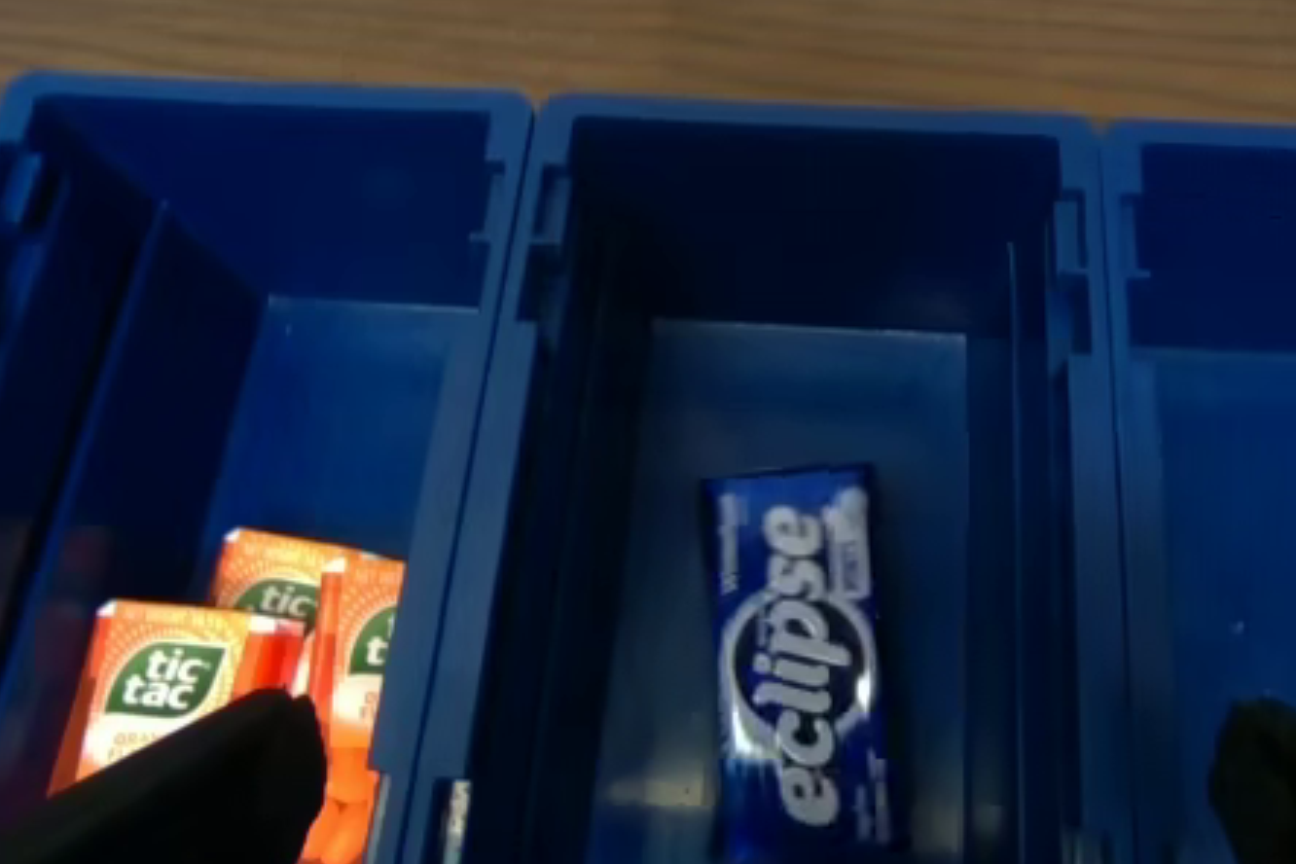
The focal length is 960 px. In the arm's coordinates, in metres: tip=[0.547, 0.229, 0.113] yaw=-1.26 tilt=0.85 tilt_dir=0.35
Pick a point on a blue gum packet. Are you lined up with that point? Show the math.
Blue gum packet: at (798, 666)
Spot straight below the gripper: (797, 726)
Offset right in the image ~ -0.001 m
Offset up in the image ~ 0.011 m
Image right, in the arm's axes = (cos(yaw), sin(yaw)) = (cos(-1.26), sin(-1.26)) = (0.306, -0.952)
Image up, in the arm's axes = (-sin(yaw), cos(yaw)) = (0.952, 0.306)
Move = offset right * image right + offset up * image up = -0.001 * (0.306, -0.952) + 0.011 * (0.952, 0.306) = (0.010, 0.004) m
Target = tip + move = (0.547, 0.229) + (0.010, 0.004) = (0.557, 0.233) m
Distance to move = sqrt(0.010**2 + 0.004**2) = 0.011 m
Lined up (within 0.02 m)? 0.011 < 0.02, so yes
